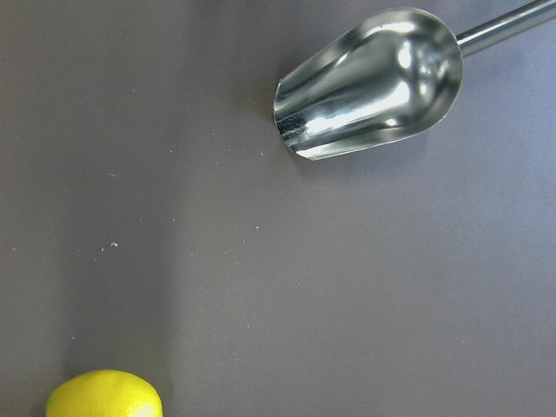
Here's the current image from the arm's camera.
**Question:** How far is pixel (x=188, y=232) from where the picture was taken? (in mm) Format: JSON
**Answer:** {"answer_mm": 343}

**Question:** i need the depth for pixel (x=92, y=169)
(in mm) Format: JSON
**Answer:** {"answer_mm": 330}

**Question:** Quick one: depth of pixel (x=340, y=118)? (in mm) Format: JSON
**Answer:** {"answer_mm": 324}

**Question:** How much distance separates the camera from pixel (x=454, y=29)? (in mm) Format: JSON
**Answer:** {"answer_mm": 353}

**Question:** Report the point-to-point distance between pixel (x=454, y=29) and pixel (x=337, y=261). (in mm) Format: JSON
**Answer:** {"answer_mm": 230}

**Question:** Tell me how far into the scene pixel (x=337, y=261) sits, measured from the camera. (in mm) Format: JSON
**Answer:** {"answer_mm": 358}

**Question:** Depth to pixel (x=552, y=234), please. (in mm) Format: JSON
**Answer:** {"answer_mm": 378}

